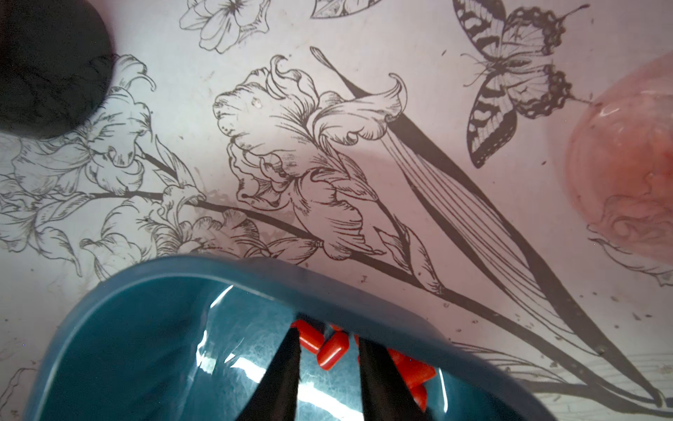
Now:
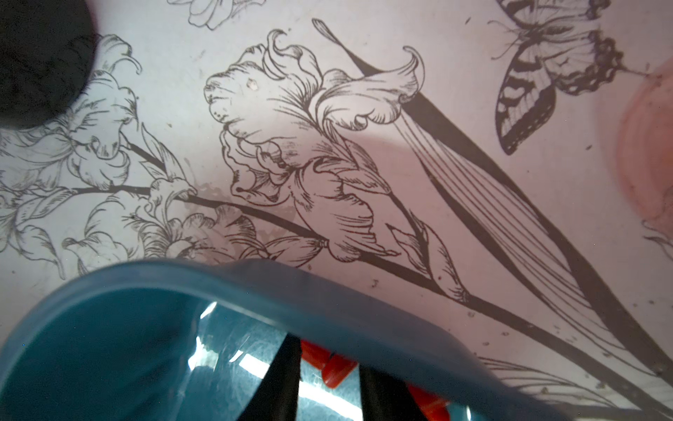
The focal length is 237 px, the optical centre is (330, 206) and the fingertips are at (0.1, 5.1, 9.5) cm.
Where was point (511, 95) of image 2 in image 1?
[480, 118]
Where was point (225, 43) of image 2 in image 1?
[233, 65]
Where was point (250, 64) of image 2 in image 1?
[255, 85]
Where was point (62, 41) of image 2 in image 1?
[82, 60]
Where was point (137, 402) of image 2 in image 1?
[153, 384]
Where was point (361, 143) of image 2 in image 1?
[352, 156]
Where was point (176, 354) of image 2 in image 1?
[187, 342]
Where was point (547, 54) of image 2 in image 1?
[509, 84]
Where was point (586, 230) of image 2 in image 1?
[541, 232]
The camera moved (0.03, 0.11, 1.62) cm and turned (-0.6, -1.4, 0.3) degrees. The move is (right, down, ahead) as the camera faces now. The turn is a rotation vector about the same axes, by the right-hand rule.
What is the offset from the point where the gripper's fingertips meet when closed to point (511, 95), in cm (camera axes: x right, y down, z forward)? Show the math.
Same point in image 1: (480, 118)
Lens distortion: small
Without the rotation = (480, 118) rotated by (0.6, 1.4, -0.3) degrees = (488, 113)
Disparity in x = 488 − 511 = -23 px
Pixels from centre = 488 − 330 = 158 px
Depth = (focal length × move right − pixels from centre × move ahead) ÷ disparity = (237 × 0.03 − 158 × 1.62) ÷ (-23) = (7.11 − 255.96) ÷ (-23) = -248.85 ÷ (-23) = 10.8 cm
Right of the camera ≈ 8.3 cm
Down from the camera ≈ -4.7 cm
From the fingertips = (right, down, depth) − fingertips = (8.3, -4.7, 10.8) − (0.1, 5.1, 9.5) = (8.2, -9.8, 1.3) cm
Between the fingers? no
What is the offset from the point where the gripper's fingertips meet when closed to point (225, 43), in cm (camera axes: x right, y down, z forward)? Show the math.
Same point in image 1: (233, 65)
Lens distortion: small
Without the rotation = (233, 65) rotated by (0.6, 1.4, -0.3) degrees = (238, 64)
Disparity in y = 64 − 43 = 21 px
Pixels from centre = 64 − 206 = -142 px
Depth = (focal length × move down − pixels from centre × move ahead) ÷ disparity = (237 × 0.11 − (-142) × 1.62) ÷ 21 = (26.07 − (-230.04)) ÷ 21 = 256.11 ÷ 21 = 12.2 cm
Right of the camera ≈ -5.4 cm
Down from the camera ≈ -7.8 cm
From the fingertips = (right, down, depth) − fingertips = (-5.4, -7.8, 12.2) − (0.1, 5.1, 9.5) = (-5.5, -12.9, 2.7) cm
Between the fingers? no
